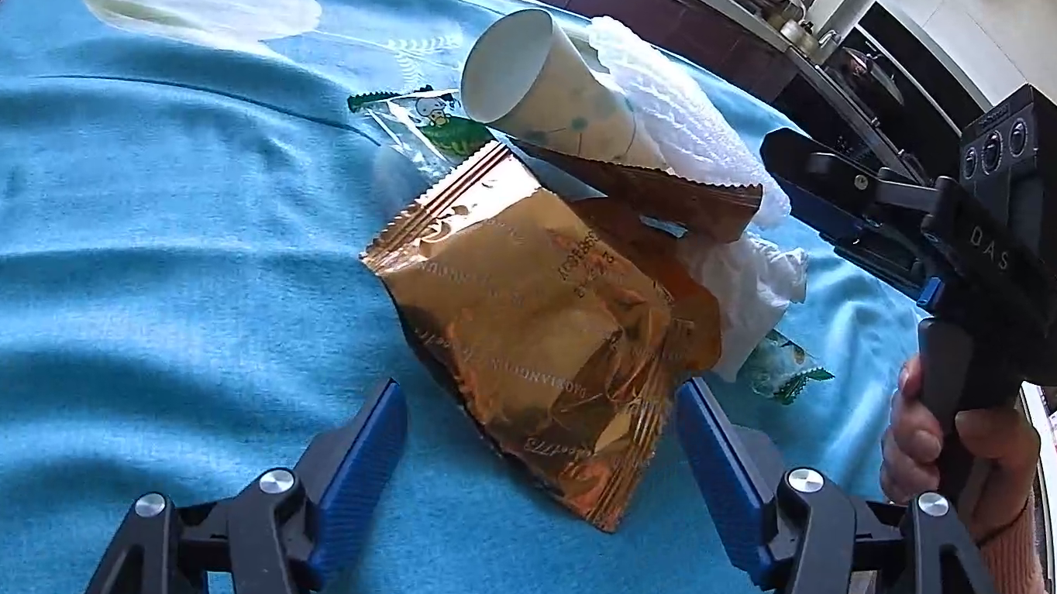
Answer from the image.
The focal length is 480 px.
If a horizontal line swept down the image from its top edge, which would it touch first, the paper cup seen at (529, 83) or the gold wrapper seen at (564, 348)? The paper cup.
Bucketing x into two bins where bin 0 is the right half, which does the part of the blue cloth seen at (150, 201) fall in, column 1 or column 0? Column 1.
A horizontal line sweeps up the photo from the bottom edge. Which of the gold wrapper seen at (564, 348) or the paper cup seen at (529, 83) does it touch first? The gold wrapper.
